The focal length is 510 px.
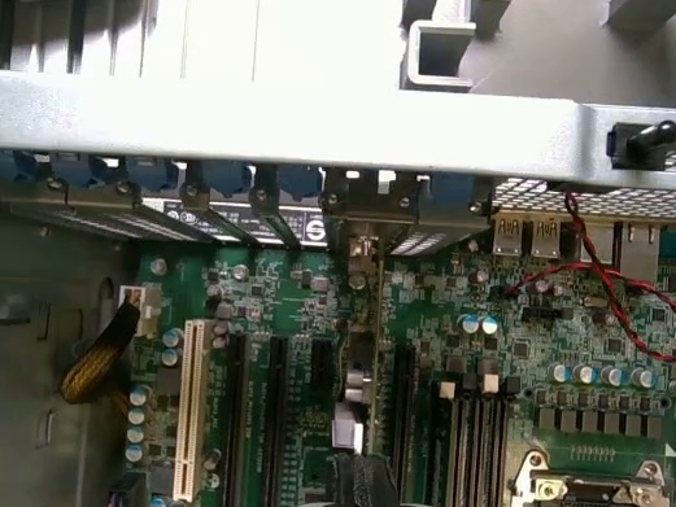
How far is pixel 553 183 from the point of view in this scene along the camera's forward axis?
12.7 cm

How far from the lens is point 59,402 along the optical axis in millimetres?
200

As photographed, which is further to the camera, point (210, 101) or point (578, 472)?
point (578, 472)

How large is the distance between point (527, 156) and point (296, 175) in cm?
5.8

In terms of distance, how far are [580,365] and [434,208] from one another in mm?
155

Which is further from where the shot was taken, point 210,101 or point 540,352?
point 540,352

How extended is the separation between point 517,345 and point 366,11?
0.635 ft

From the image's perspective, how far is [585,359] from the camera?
0.25 meters

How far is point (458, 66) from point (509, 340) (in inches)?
5.61

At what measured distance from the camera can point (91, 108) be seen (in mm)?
106

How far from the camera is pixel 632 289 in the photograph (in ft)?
0.83

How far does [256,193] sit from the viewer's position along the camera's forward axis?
14.8 centimetres

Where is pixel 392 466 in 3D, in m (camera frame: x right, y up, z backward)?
(0.027, -0.105, -0.246)

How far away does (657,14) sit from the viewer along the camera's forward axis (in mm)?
271

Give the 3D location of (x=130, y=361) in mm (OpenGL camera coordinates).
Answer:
(-105, -54, -251)

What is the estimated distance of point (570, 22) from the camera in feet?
0.93
